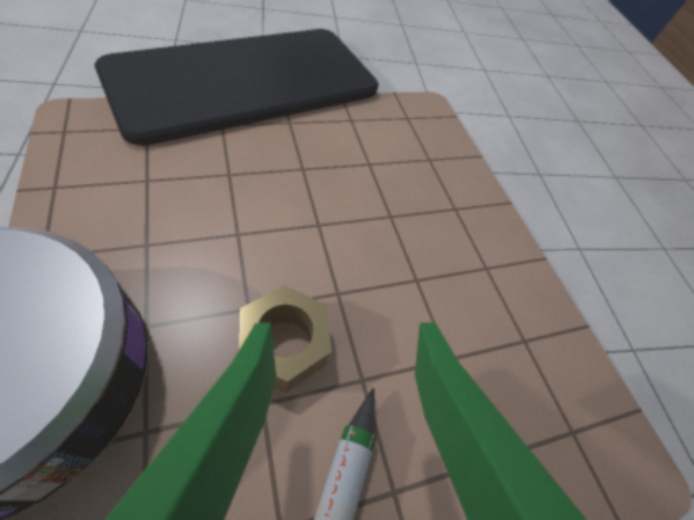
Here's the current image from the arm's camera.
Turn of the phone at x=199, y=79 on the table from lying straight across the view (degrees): 30 deg
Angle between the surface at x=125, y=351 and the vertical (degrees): 1 deg
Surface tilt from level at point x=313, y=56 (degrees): 0 deg
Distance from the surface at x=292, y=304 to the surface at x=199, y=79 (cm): 15.9 centimetres
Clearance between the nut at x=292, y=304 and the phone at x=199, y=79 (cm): 11.2 centimetres
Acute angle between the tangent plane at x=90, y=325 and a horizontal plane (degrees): 0 deg
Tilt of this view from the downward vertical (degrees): 34 deg
